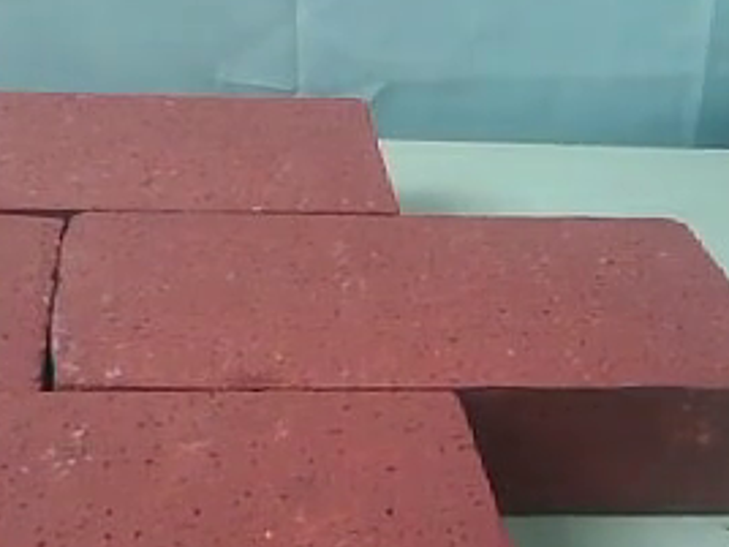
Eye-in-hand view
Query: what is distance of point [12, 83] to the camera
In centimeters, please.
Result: roughly 71.0 centimeters
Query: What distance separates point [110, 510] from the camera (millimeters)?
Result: roughly 344 millimeters
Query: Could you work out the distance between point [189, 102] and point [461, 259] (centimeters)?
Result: roughly 17.6 centimeters
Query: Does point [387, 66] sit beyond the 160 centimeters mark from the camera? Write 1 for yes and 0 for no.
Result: 0
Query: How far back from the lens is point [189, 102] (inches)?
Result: roughly 23.4 inches
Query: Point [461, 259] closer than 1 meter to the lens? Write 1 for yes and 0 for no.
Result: 1
